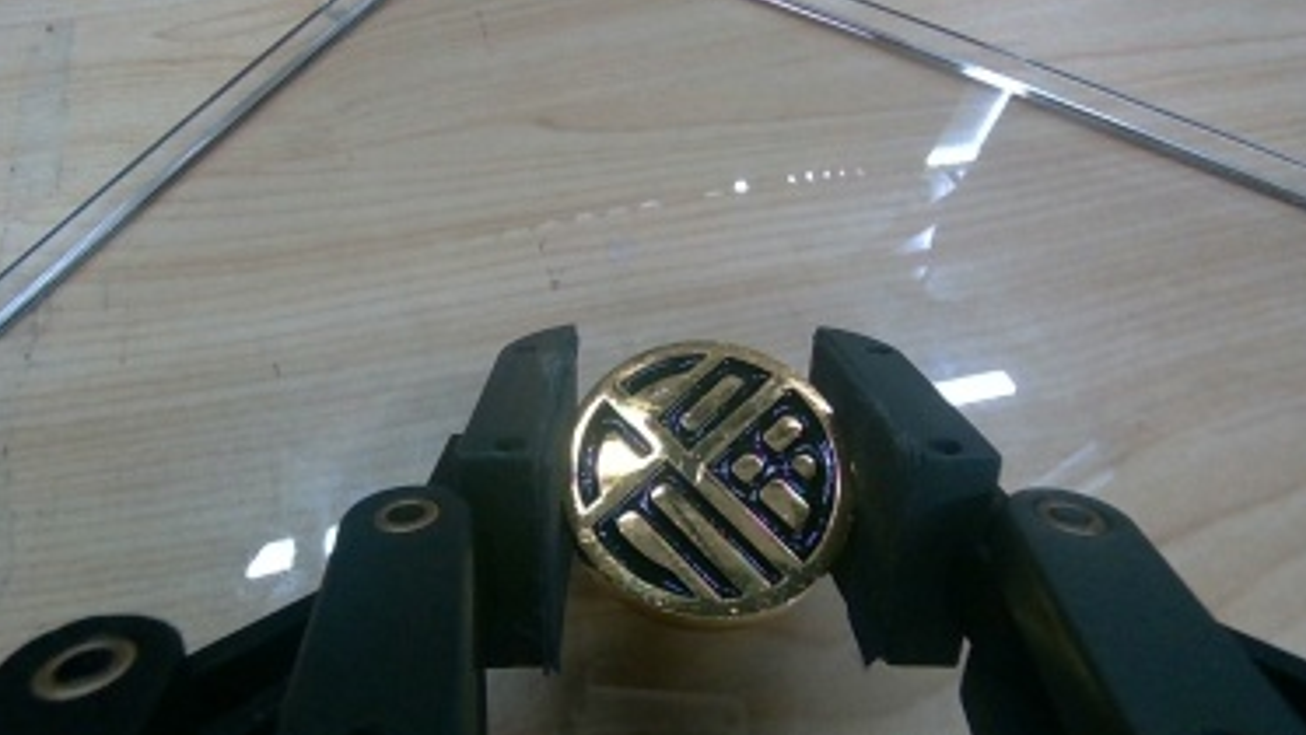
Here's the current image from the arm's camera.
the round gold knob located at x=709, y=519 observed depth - 2.9 in
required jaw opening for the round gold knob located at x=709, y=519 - 1.1 in
